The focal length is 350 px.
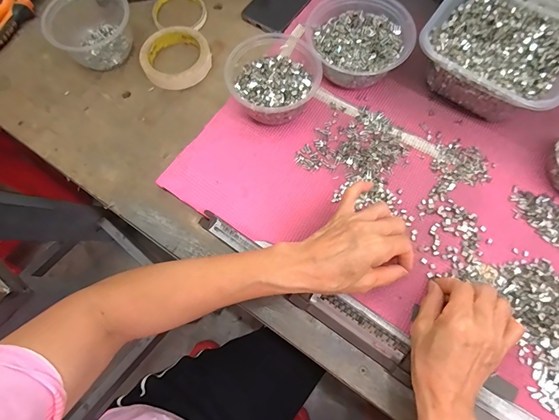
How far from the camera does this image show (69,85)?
0.50 meters

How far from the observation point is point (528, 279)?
37.8 centimetres

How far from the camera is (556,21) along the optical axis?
43.2 cm

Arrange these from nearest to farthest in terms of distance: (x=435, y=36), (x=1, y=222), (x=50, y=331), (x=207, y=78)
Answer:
(x=50, y=331) → (x=435, y=36) → (x=207, y=78) → (x=1, y=222)

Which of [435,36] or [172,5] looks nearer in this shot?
[435,36]

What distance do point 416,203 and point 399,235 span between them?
8.5 cm

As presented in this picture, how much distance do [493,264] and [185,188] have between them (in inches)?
14.73

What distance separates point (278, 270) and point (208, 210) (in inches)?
5.45

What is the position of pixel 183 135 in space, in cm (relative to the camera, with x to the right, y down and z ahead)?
(-13.0, -10.2, 47.1)

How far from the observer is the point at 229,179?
437 mm

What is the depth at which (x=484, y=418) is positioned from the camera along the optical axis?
1.156 ft

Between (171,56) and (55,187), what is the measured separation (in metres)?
0.83

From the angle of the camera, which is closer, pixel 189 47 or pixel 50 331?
pixel 50 331

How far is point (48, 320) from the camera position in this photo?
1.006 ft

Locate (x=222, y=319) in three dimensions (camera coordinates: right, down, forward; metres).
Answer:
(-0.175, 0.337, 1.061)

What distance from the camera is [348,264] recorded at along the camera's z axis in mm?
322

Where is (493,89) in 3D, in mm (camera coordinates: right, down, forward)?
(246, -139, 398)

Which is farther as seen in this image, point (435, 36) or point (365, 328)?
point (435, 36)

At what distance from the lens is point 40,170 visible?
106.2 centimetres

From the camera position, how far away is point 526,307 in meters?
0.37

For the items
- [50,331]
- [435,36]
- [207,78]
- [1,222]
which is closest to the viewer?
[50,331]

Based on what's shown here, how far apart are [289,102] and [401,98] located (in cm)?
16.5

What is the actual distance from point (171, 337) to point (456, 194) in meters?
0.91
